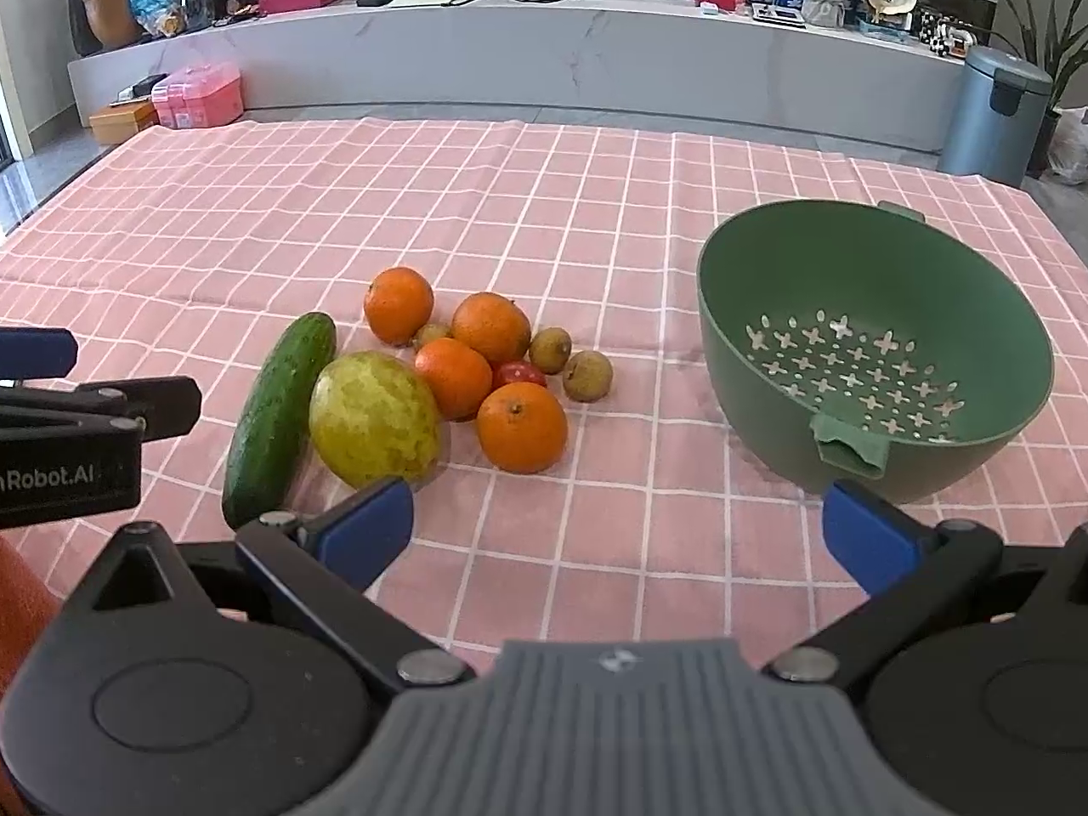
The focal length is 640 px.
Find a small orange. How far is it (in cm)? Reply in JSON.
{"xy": [524, 427], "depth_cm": 29.0}
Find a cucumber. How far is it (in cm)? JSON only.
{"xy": [273, 427], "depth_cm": 27.7}
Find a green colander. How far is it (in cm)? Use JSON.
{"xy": [868, 351], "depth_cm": 38.7}
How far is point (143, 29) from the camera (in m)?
1.68
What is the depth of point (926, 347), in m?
0.37
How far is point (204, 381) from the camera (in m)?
0.34
